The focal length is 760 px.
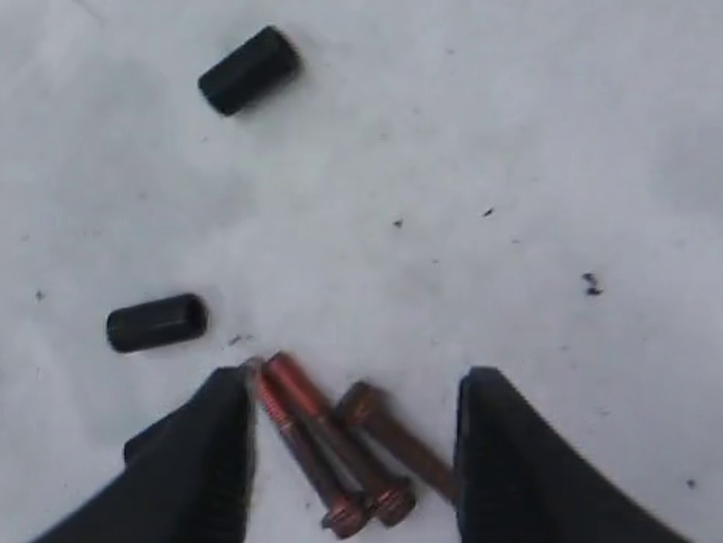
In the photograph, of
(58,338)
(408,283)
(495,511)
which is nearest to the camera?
(495,511)

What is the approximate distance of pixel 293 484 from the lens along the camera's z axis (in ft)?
1.048

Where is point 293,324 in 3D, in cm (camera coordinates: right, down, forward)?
(-2.7, 2.1, 30.1)

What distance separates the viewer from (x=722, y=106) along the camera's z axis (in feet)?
0.796

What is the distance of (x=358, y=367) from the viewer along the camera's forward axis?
299mm

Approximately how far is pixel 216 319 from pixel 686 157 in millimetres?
185

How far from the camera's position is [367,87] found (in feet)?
0.886

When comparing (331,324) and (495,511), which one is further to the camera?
(331,324)

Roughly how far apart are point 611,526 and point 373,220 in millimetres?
206

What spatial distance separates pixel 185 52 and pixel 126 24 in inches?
1.05

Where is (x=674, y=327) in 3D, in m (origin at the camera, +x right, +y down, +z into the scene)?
(0.107, 0.019, 0.264)

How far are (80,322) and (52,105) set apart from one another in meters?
0.092

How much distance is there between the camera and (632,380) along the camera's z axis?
10.73 inches

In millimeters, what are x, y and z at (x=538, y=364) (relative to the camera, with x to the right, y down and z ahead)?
(64, 34, 280)

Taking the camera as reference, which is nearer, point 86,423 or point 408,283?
point 408,283

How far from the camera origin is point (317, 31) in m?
0.269

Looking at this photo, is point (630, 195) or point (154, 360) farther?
point (154, 360)

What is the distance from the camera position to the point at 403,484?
29.8 cm

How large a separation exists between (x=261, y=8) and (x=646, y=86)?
0.138 m

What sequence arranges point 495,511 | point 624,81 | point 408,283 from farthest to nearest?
point 408,283 > point 624,81 > point 495,511

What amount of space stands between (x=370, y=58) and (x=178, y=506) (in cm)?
21.4

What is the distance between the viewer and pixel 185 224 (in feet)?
0.994

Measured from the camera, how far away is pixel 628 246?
0.261m
